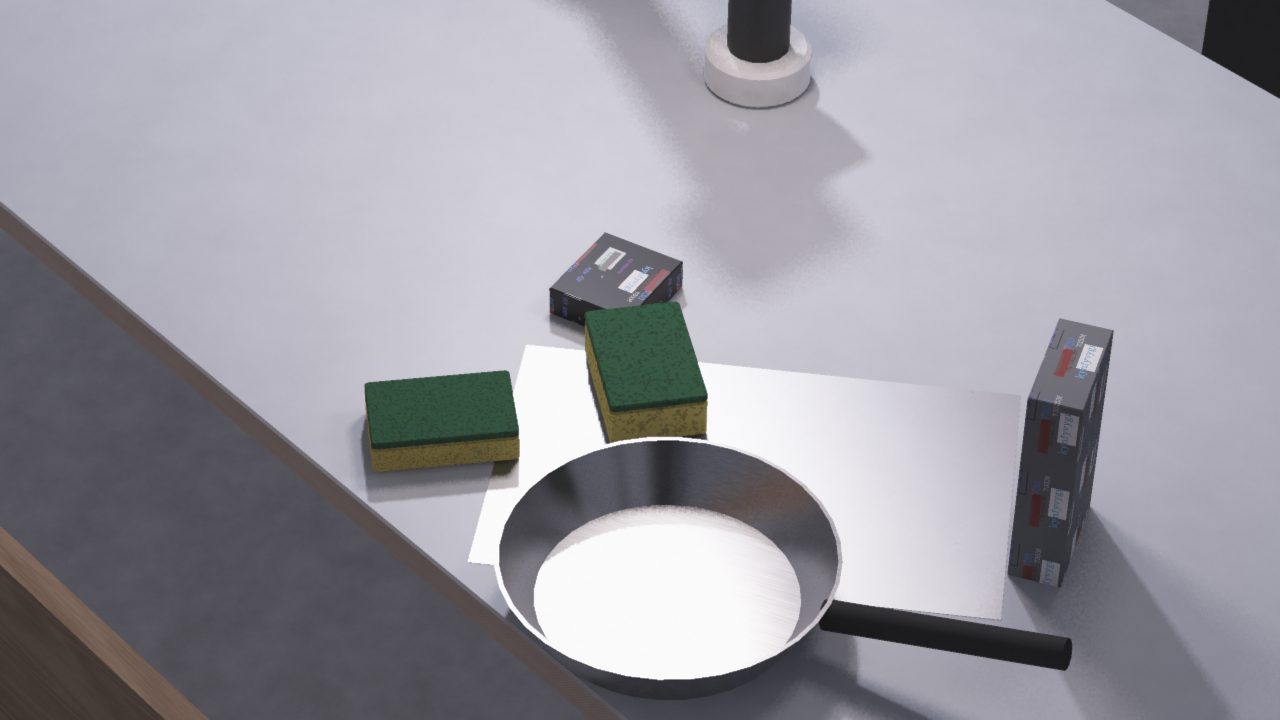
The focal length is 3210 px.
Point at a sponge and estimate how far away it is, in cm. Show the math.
Location: (442, 420)
Edges: (368, 427), (516, 413)
Span in pixels = sqrt((516 - 368)^2 + (427 - 413)^2) = 149 px
Physical span: about 10.8 cm
Distance = focal length * physical span / span in pixels = 3210 * 10.8 / 149 = 232.7 cm
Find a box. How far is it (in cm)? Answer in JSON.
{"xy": [614, 279], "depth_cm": 246.5}
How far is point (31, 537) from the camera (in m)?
3.608
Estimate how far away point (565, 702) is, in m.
3.421
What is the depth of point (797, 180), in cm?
260.6
